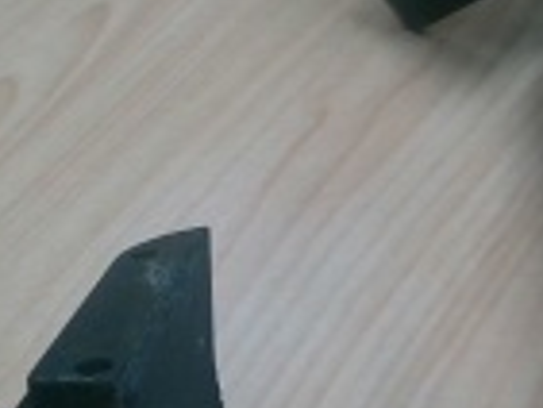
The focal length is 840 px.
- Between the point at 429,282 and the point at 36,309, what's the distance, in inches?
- ~4.3 in
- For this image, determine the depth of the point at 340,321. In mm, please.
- Looks like 230 mm.
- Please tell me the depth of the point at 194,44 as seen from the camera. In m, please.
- Approximately 0.305 m.
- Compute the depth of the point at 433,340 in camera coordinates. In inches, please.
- I'd estimate 8.9 in.
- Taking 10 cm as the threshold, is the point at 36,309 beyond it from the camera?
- Yes
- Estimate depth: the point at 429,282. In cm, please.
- The depth is 23.9 cm.
